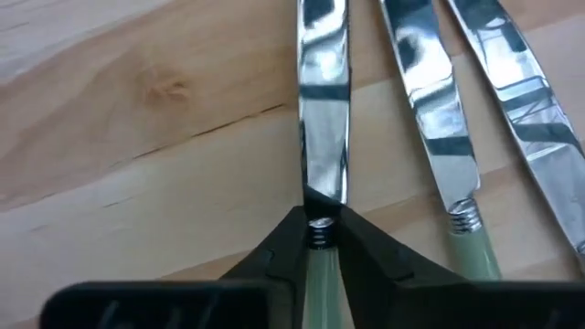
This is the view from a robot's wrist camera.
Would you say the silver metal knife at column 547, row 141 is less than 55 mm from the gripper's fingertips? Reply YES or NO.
NO
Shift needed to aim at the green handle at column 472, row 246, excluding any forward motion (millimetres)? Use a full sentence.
Aligning the claw with the green handle at column 472, row 246 in the end effector's frame takes 54 mm right and 8 mm down.
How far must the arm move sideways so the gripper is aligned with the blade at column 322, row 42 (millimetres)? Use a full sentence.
To line the gripper up with the blade at column 322, row 42, it needs to move 2 mm left.
